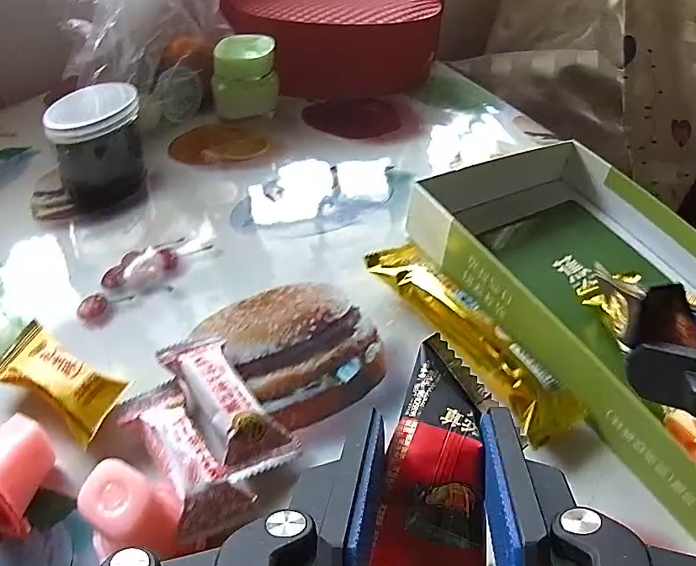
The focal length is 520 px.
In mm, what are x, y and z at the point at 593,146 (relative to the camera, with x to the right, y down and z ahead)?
(331, -191, 633)

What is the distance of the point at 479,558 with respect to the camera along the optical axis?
0.097 meters

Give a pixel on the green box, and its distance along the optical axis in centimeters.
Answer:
[649,445], 18.7 centimeters

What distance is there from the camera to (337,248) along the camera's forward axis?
0.301 metres

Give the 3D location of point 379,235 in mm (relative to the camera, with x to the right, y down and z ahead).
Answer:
(19, -29, 311)

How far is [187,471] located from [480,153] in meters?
0.317

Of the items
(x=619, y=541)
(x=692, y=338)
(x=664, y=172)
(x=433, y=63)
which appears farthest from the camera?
(x=664, y=172)

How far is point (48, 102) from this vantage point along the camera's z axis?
0.448 m

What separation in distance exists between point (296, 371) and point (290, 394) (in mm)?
13

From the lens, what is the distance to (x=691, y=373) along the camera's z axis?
11.7 centimetres

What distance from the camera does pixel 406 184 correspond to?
0.352 m

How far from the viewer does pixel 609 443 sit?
210 millimetres

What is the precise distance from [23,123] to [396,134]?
364mm

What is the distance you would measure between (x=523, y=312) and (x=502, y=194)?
5.01 inches

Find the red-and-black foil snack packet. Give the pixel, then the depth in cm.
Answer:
[430, 487], 10.7 cm

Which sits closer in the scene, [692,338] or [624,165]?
[692,338]

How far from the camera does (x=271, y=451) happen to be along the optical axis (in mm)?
200

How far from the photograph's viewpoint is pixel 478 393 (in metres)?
0.122

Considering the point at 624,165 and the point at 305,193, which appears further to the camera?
the point at 624,165
